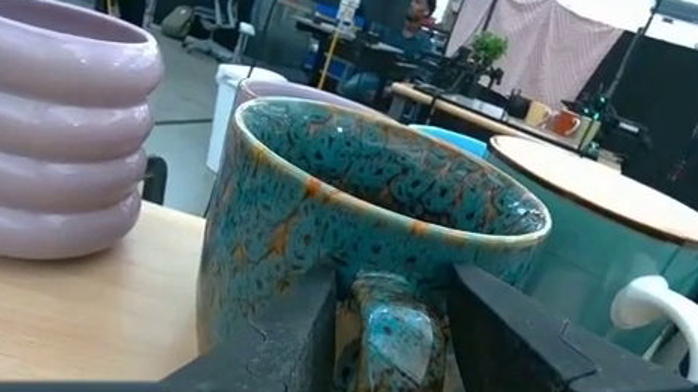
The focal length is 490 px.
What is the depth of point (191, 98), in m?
4.223
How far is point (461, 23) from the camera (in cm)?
389.4
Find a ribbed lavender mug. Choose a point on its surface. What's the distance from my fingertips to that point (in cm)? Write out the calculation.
Where the fingertips would meet: at (397, 278), depth ≈ 10.9 cm
Ribbed lavender mug: at (45, 80), depth ≈ 19.2 cm
Ahead = object depth - fingertip depth = 19.2 - 10.9 = 8.3 cm
Right of the fingertips ≈ -13.2 cm
Down from the fingertips ≈ -6.5 cm
Total distance = √(ahead² + right² + down²) = √(8.3² + (-13.2)² + (-6.5)²) = 16.9 cm
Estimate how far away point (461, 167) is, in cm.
17.2
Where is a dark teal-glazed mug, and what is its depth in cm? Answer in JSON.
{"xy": [302, 149], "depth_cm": 17.2}
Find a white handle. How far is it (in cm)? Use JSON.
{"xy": [646, 302], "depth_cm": 15.8}
